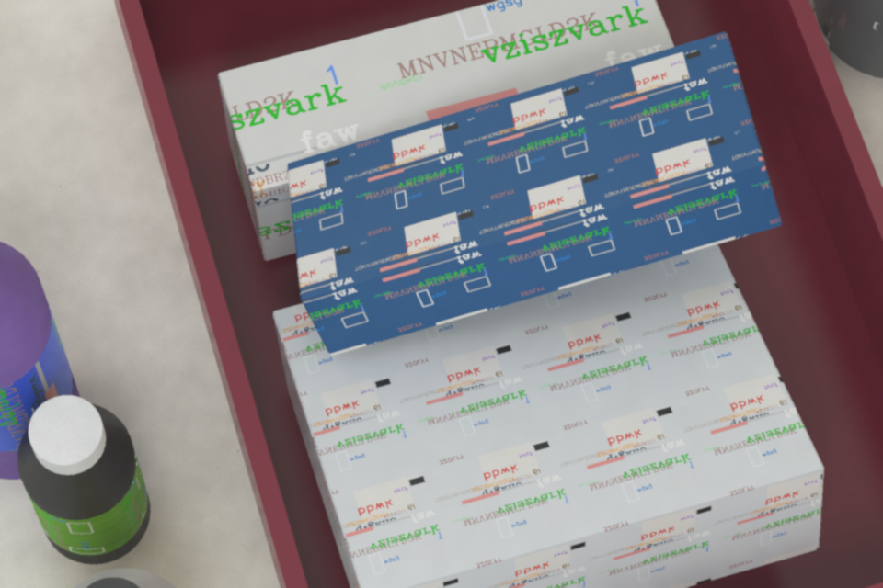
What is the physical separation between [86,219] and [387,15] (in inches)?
6.93

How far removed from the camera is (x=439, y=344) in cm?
112.4

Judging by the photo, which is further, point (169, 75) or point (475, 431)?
point (169, 75)

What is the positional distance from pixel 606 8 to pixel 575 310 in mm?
150

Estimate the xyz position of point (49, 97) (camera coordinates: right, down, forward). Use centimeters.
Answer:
(-18.7, -9.4, 124.6)

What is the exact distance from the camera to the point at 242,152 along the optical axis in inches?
45.55

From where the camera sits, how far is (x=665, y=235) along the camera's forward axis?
1092 mm

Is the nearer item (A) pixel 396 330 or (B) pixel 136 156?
(A) pixel 396 330

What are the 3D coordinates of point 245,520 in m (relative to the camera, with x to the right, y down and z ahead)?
(-0.088, 0.101, 1.169)

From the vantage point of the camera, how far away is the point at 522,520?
106.3 cm

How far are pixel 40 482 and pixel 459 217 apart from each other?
0.678 ft

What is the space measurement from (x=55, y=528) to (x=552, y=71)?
29.9 cm

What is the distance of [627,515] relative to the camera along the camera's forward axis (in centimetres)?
106.1

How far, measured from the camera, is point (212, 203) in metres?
1.223

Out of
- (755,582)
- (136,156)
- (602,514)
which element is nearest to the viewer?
(602,514)

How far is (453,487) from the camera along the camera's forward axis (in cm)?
107.6

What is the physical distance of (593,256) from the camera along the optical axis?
1097mm
